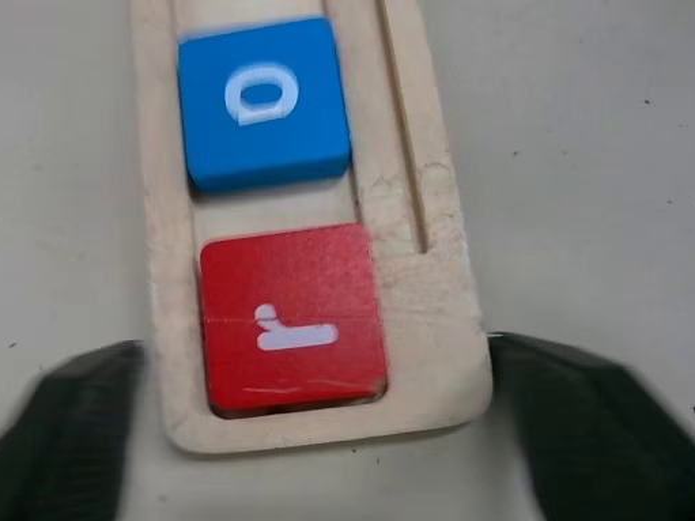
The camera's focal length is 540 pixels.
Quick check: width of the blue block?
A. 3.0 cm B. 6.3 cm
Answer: A
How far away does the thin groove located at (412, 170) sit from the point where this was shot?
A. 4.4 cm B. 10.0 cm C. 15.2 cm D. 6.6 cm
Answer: B
